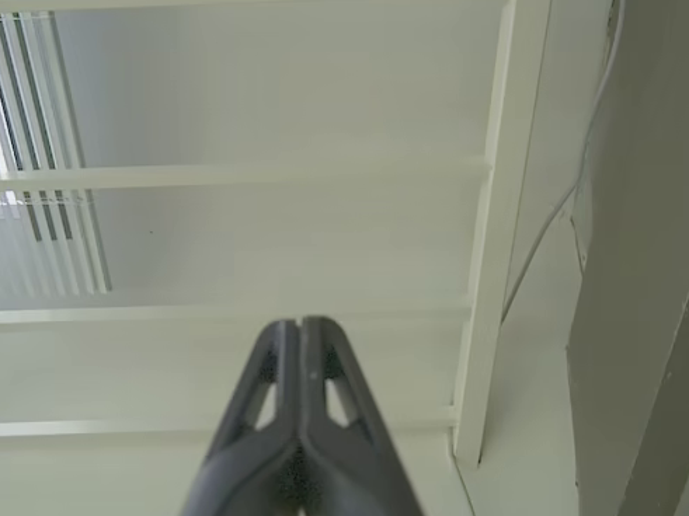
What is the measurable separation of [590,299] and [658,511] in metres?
0.283

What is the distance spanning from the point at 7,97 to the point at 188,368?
45.2cm

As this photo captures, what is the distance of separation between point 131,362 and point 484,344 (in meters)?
0.513

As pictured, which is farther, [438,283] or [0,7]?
[438,283]

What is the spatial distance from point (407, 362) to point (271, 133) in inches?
15.36

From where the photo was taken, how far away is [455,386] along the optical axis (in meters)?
0.988

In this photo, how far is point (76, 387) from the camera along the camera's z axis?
38.92 inches

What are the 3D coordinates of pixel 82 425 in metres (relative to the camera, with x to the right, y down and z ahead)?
(-0.382, 0.245, 0.964)

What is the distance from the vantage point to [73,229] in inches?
38.33

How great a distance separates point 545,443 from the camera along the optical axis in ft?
3.374

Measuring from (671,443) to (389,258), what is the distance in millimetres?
453

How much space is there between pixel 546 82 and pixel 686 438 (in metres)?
0.480

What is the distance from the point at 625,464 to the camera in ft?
2.857

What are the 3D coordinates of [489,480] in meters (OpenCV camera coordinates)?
(0.208, 0.322, 1.006)

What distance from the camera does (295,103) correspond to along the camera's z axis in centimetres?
97.3

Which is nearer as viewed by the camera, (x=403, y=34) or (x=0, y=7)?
(x=0, y=7)

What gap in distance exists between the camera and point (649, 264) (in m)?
0.812

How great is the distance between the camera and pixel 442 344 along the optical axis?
1.040 metres

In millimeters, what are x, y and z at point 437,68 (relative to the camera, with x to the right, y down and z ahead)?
(126, -261, 970)

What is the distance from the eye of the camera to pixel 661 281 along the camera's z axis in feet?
2.581
